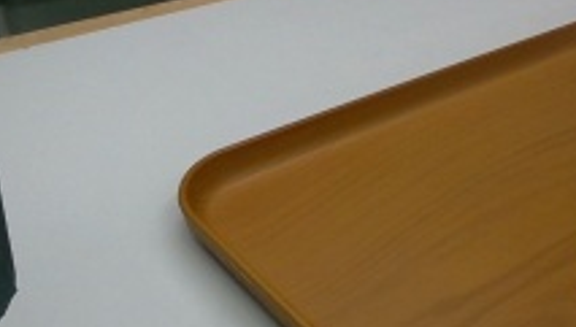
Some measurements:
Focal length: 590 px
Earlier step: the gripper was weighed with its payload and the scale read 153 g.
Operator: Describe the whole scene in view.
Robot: A brown item with a wood-grain surface, a raised rim and a rounded corner rests on a pale, plain surface and runs out of the right side of the frame. A light tan edge and a darker area beyond it show at the top left. A dark shape, possibly part of the gripper, pokes in at the left edge.
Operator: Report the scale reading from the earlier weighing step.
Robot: The scale read 153 g.
Operator: What's the z-distance of the tray seen at (x=498, y=247) from the camera? Answer in a sentence.
Robot: The tray seen at (x=498, y=247) has a depth from the camera of 199 mm.
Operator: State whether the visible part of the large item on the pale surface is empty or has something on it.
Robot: The visible part is empty.
